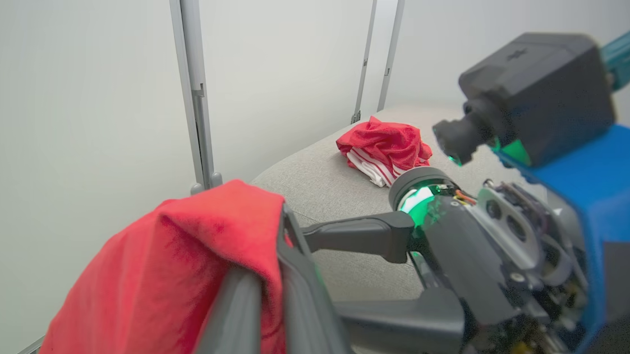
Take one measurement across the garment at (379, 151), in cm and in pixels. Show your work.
Real size ≈ 14.5 cm
Edge pixels: (351, 166), (419, 130)
Apparent size = √((419 − 351)² + (166 − 130)²) = 77 px
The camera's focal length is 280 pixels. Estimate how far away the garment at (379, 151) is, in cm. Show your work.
Distance = focal length × real size / apparent size = 280 × 14.5 / 77 = 52.7 cm
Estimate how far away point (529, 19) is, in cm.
94.8
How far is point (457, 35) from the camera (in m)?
1.12
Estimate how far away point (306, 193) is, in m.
0.53
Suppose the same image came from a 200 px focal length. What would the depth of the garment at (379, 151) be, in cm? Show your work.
Distance = focal length × real size / apparent size = 200 × 14.5 / 77 = 37.7 cm
